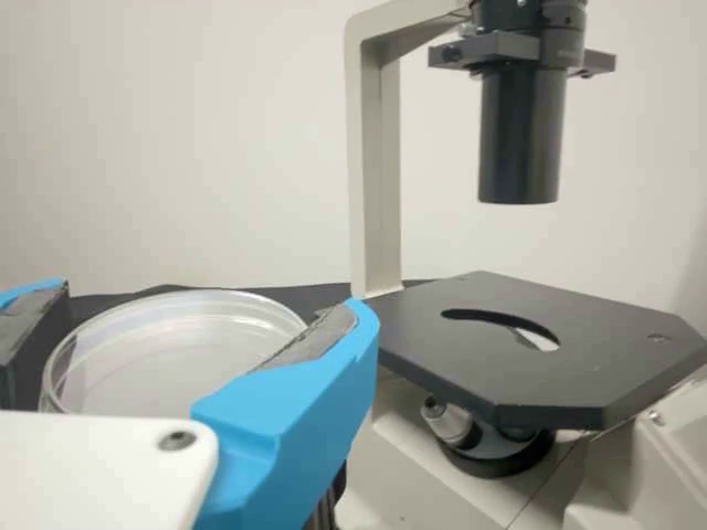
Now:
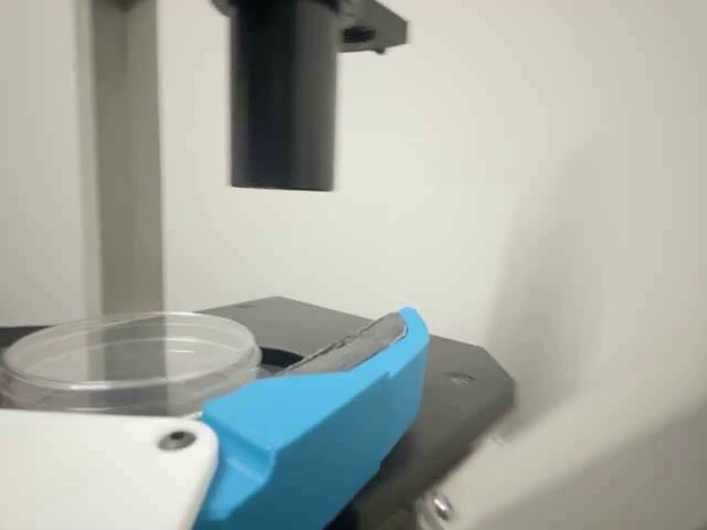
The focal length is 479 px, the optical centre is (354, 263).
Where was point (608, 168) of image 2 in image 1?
out of view
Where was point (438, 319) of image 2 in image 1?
hidden
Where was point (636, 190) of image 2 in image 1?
out of view
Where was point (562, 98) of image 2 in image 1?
out of view
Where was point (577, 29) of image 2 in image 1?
out of view
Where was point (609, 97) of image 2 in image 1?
out of view
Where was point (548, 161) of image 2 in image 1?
out of view
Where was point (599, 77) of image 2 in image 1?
out of view
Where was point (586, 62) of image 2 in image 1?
out of view
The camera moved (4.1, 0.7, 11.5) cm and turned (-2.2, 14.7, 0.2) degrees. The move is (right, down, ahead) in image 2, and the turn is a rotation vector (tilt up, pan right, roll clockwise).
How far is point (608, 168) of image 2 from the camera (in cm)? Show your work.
Match in image 1: out of view, so can't triangulate
Estimated depth ≈ 37.9 cm
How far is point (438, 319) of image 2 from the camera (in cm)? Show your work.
Match in image 1: hidden, so can't triangulate
Estimated depth ≈ 46.2 cm
